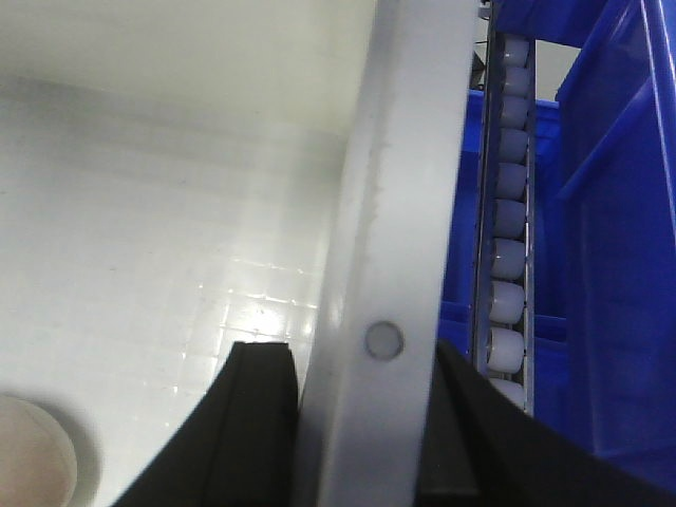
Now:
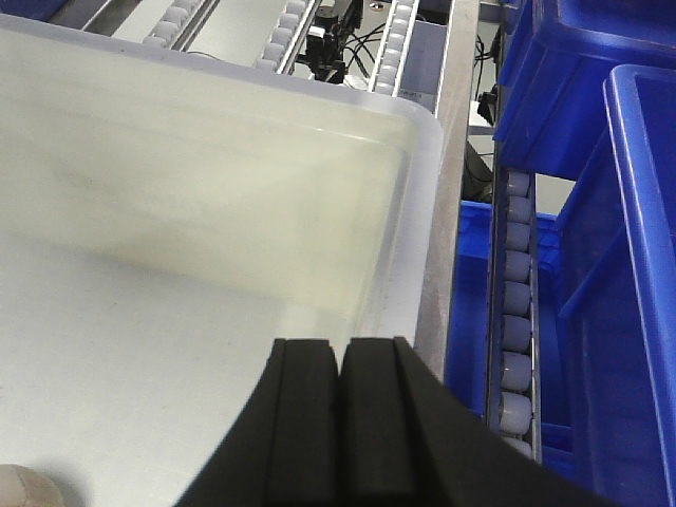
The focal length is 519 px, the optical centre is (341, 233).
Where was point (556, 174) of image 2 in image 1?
[559, 41]
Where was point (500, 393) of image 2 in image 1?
[490, 282]
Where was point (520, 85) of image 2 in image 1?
out of view
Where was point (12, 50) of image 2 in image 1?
out of view
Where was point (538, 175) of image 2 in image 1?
[538, 43]
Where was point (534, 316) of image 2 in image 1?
[530, 199]
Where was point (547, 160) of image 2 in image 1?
[550, 23]
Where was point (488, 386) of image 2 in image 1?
[477, 275]
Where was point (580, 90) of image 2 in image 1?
out of view
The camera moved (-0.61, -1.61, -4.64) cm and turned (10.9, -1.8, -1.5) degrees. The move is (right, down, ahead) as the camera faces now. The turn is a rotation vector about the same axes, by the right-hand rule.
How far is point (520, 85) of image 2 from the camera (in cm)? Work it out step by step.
Match in image 1: out of view, so can't triangulate
Depth ≈ 48.8 cm
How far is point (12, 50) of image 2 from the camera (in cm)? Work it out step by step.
Match in image 1: out of view, so can't triangulate
Depth ≈ 30.1 cm
